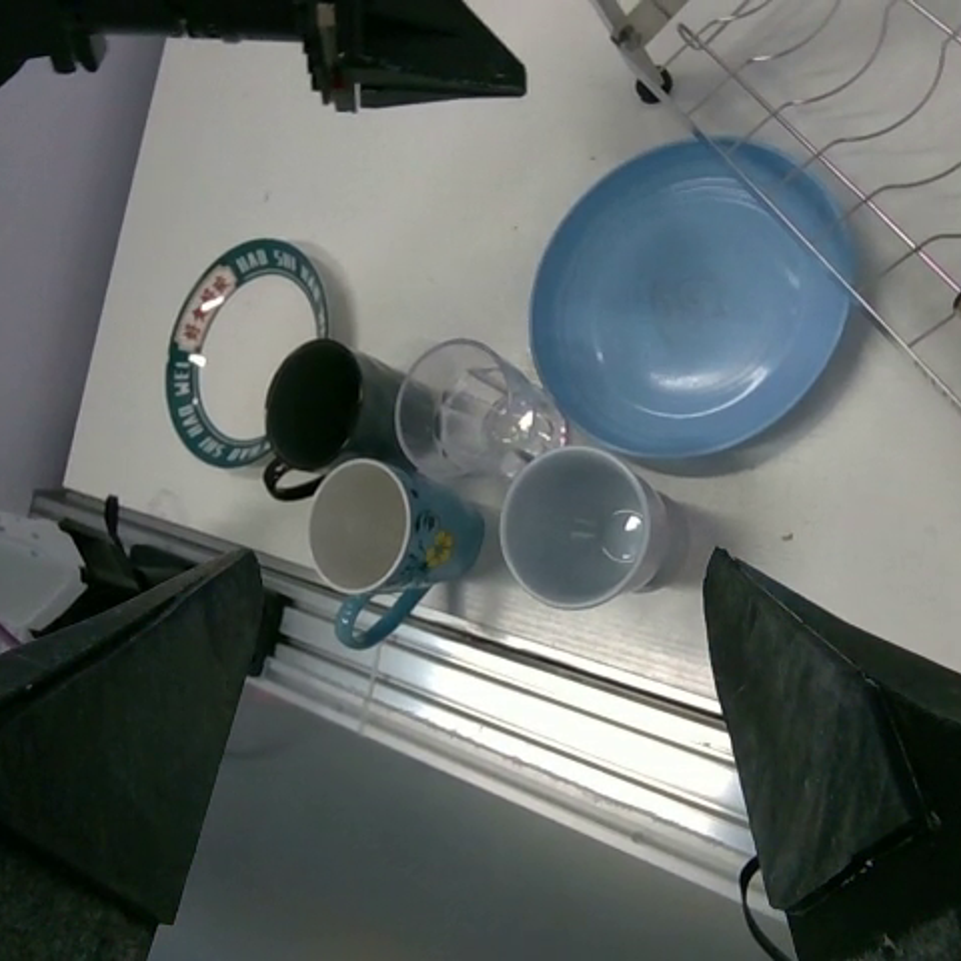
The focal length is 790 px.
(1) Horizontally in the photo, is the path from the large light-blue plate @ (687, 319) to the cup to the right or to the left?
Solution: Left
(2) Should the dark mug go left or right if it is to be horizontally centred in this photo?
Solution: Right
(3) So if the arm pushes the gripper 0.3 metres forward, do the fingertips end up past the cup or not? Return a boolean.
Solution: True
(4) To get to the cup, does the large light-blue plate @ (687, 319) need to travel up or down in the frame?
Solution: Down
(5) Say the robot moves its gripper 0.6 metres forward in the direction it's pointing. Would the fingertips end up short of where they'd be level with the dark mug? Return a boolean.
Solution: False
